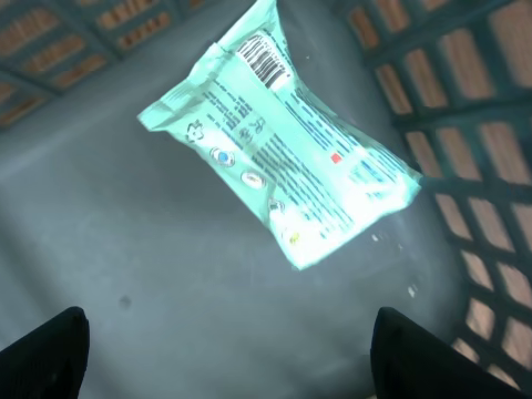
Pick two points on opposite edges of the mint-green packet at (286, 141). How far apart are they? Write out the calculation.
True size ≈ 12.0 cm
Endpoints: (202, 55), (368, 226)
Size in pixels = sqrt((368 - 202)^2 + (226 - 55)^2) = 238 px
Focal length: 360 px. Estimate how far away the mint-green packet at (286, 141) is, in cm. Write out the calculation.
Depth = focal length * true size / size in pixels = 360 * 12.0 / 238 = 18.2 cm
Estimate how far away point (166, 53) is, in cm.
18.6
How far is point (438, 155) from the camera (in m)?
0.17
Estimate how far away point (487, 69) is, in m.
0.12
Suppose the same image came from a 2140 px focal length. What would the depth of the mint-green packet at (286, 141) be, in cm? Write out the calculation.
Depth = focal length * true size / size in pixels = 2140 * 12.0 / 238 = 107.9 cm
